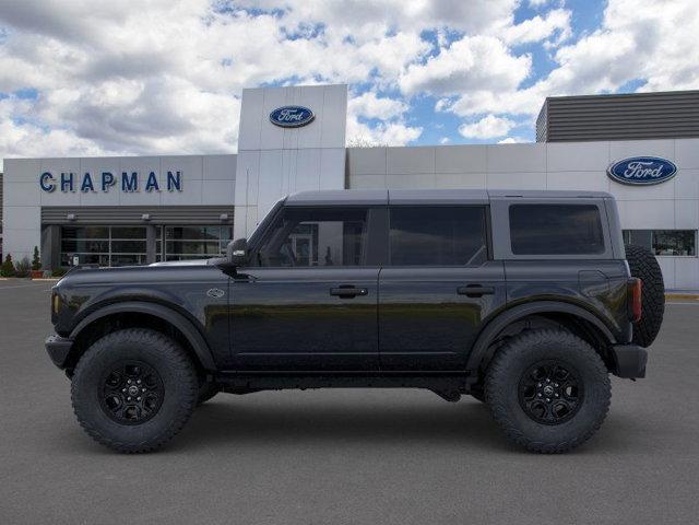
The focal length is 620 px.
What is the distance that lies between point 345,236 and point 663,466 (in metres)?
2.78

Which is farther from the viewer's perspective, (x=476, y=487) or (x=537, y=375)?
(x=537, y=375)

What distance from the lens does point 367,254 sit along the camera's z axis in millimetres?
4758

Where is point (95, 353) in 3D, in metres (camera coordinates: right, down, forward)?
(-1.88, 0.68, 4.61)

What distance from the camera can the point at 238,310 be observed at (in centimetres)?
464

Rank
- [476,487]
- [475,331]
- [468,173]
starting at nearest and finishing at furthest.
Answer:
[476,487]
[475,331]
[468,173]

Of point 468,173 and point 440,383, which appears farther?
point 468,173

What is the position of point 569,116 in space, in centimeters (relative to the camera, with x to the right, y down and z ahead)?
(1313, -870, 3703)

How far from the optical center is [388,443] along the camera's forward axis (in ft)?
16.1

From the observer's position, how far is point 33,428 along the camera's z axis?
5293 mm

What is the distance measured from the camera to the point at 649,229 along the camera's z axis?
25109mm

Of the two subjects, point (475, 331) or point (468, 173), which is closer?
point (475, 331)

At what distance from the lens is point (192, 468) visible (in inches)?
169

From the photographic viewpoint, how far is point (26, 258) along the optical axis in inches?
1303

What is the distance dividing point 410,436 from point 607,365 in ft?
5.47

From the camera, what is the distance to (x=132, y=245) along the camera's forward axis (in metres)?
33.2

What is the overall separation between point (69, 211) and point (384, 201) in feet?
102

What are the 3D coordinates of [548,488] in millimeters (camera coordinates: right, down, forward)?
(1248, 1412, 3887)

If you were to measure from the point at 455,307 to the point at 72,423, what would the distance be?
3.52 metres

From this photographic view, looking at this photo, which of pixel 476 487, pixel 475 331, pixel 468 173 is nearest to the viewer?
pixel 476 487

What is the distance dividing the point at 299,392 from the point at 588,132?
1357 inches

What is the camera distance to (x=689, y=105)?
3731 centimetres

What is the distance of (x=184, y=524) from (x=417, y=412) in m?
3.00
